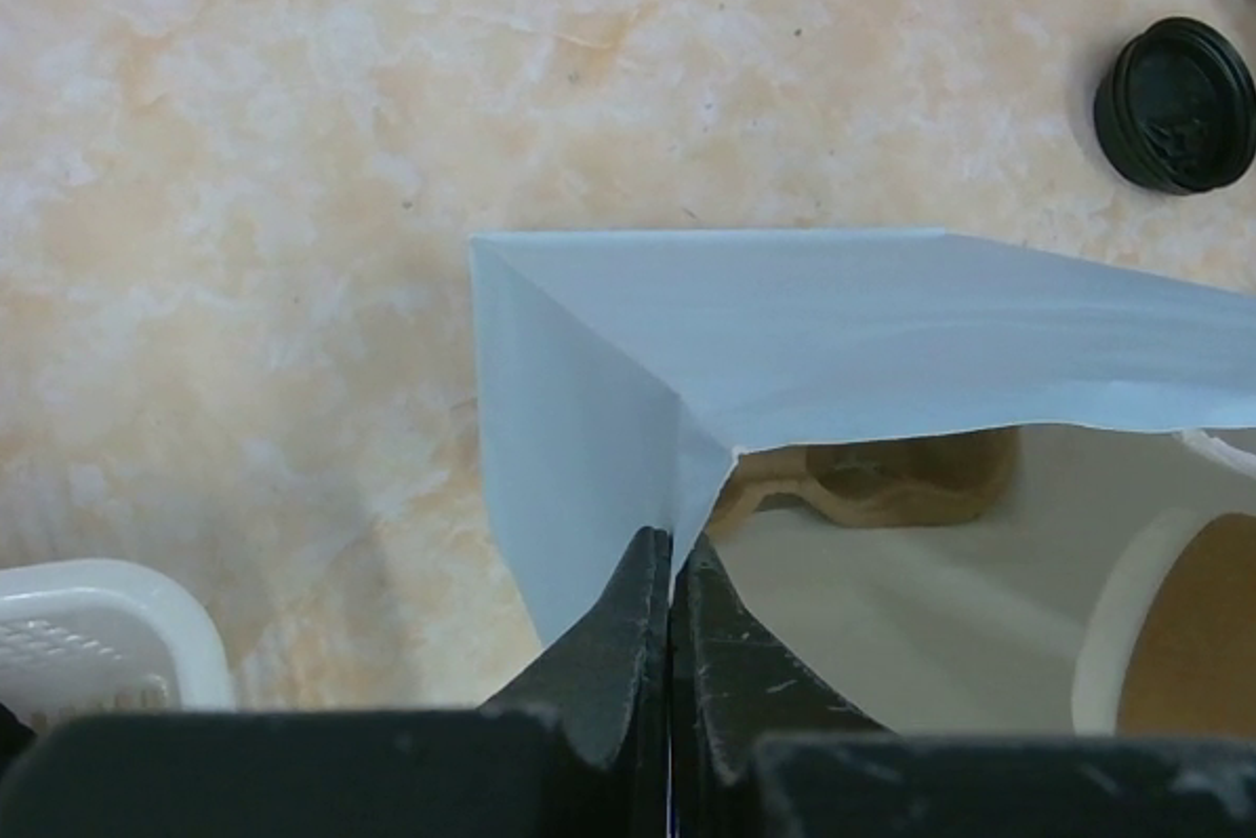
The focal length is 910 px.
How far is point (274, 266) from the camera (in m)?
0.39
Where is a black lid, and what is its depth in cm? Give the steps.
Position in the image: (1175, 102)
Edges: (1120, 53), (1240, 174)
Size in pixels = √((1240 − 1120)² + (174 − 53)²) = 170 px
Real size ≈ 9.4 cm
Distance = focal length × real size ÷ size in pixels = 910 × 9.4 ÷ 170 = 50.3 cm
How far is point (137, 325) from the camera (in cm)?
36.9
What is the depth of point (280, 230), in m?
0.39
